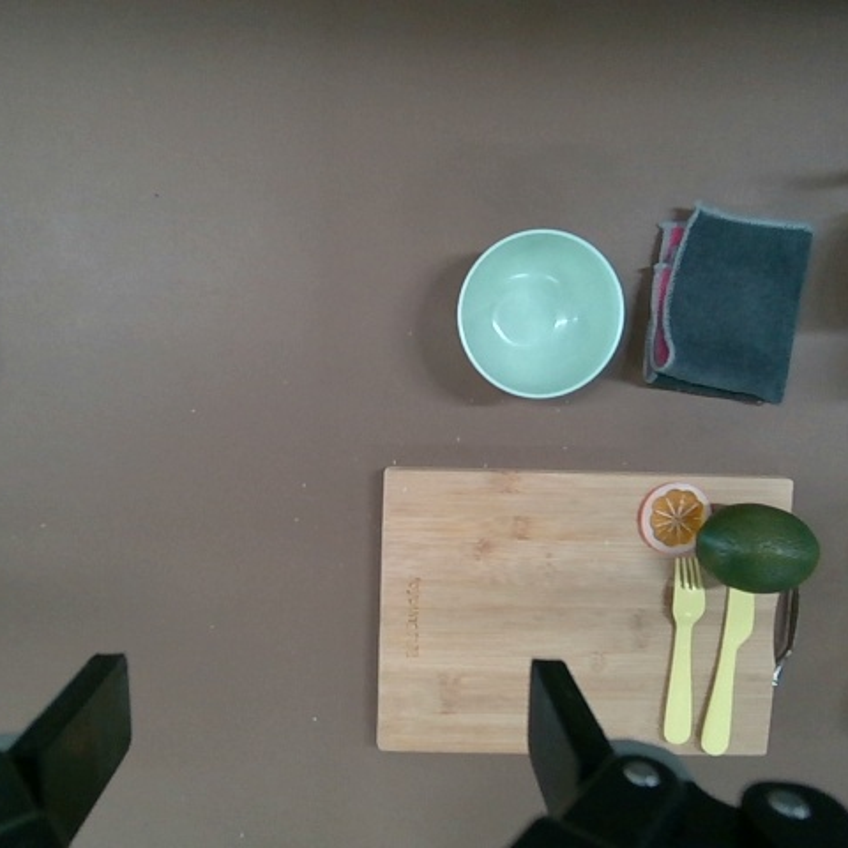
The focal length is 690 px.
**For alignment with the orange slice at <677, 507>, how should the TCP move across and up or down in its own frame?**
right: 25.0 cm; down: 4.8 cm

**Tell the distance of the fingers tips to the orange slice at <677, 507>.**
about 45.0 cm

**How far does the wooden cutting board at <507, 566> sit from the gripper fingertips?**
about 40.5 cm

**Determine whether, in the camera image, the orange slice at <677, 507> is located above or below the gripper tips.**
above

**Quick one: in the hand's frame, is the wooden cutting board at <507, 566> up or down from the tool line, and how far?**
down: 9.6 cm

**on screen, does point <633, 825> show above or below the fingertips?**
below

